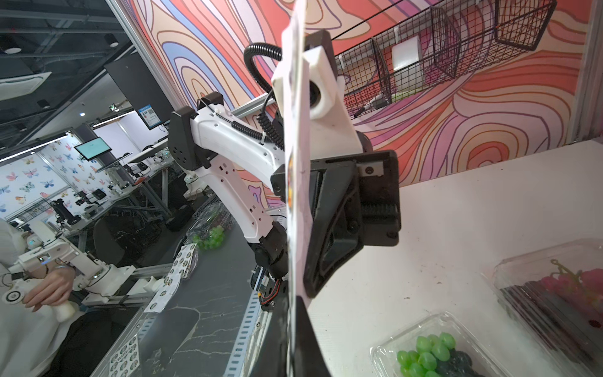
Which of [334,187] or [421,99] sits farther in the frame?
[421,99]

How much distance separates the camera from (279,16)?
531 millimetres

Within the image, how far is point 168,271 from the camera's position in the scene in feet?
2.556

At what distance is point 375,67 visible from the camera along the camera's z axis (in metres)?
0.530

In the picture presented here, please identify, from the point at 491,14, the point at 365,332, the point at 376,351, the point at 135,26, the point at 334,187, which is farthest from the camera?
the point at 135,26

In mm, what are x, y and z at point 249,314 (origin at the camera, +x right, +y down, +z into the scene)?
(-102, 286, 511)

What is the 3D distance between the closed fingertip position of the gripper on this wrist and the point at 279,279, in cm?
47.5

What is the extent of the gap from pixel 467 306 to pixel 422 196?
29.1 centimetres

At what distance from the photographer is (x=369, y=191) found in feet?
0.580

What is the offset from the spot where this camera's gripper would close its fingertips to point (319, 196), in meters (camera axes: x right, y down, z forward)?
(0.019, -0.045, 0.052)

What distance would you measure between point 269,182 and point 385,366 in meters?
0.325

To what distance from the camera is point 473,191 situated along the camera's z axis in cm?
52.6

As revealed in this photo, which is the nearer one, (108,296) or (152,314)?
(152,314)

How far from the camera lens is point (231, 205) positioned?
447 millimetres

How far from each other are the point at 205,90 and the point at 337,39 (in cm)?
41.5

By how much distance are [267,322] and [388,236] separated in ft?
1.357

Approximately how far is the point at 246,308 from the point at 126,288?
620mm

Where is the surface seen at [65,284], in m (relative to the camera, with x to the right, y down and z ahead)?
(-0.699, 0.279, 0.653)

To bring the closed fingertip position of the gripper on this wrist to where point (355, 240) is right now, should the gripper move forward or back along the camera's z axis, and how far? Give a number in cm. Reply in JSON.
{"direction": "forward", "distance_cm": 6.3}

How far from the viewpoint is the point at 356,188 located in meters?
0.154

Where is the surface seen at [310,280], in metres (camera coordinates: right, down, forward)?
(0.009, 0.042, 0.104)

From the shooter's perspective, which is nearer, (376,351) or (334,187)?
(334,187)

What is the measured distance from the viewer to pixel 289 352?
0.232ft

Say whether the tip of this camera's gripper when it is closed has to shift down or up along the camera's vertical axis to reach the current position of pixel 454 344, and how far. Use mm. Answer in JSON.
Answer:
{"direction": "down", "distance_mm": 156}

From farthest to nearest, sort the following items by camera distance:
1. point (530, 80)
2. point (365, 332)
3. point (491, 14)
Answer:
point (530, 80)
point (491, 14)
point (365, 332)

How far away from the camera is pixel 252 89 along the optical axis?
0.635 meters
